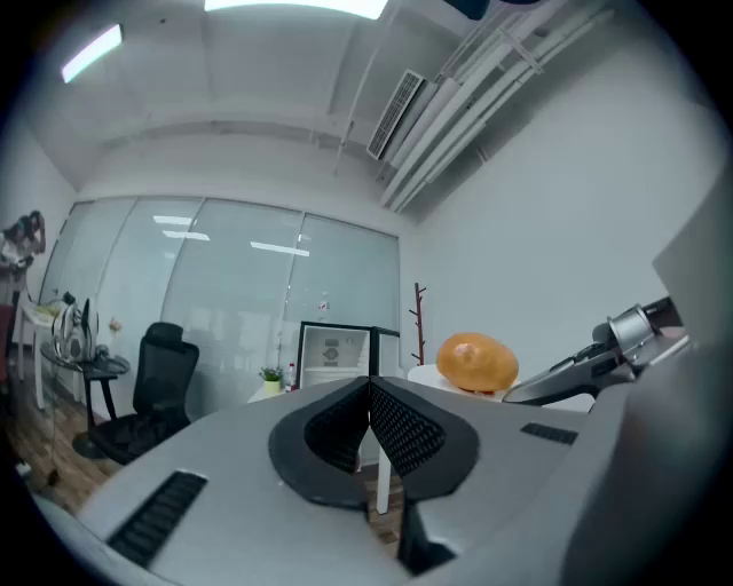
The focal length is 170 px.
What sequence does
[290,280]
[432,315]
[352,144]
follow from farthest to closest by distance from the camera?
[352,144] > [432,315] > [290,280]

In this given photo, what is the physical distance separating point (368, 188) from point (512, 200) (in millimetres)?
1576

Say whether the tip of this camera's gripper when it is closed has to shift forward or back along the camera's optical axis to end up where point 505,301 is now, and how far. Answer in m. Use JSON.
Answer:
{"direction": "forward", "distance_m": 0.839}

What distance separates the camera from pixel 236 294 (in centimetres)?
120.8

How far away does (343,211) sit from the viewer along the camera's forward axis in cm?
172.9

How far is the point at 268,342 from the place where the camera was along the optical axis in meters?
1.221

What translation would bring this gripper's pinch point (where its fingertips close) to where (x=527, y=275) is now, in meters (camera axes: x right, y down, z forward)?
(0.956, -0.155, 0.710)

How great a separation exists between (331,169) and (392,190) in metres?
0.818

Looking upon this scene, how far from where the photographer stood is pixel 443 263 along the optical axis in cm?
155.4

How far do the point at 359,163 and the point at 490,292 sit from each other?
222.1 cm

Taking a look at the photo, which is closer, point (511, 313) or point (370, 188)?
point (511, 313)

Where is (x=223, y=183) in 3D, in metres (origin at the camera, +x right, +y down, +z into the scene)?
(-1.526, -1.155, 1.335)

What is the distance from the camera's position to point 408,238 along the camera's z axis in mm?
1933

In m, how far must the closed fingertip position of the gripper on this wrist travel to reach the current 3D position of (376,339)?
0.866

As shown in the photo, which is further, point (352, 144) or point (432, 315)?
point (352, 144)

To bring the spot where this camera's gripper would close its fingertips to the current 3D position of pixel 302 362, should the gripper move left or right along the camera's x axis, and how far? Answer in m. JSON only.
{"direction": "left", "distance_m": 0.351}

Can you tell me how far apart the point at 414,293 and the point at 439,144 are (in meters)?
1.426

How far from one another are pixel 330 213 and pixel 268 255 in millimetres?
753

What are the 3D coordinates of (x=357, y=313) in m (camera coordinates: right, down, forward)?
(-0.087, 0.188, 1.526)

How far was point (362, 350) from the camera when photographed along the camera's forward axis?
1.071 meters

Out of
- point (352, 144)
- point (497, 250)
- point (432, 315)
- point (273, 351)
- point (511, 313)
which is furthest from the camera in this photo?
point (352, 144)

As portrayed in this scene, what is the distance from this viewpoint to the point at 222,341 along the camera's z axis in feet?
3.580

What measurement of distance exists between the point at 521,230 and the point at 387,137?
1340mm

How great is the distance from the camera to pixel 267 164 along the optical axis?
5.093ft

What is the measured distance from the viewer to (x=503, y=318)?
949 mm

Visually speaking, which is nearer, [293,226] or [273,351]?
[273,351]

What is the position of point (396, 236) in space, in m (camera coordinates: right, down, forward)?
(0.331, -0.633, 1.887)
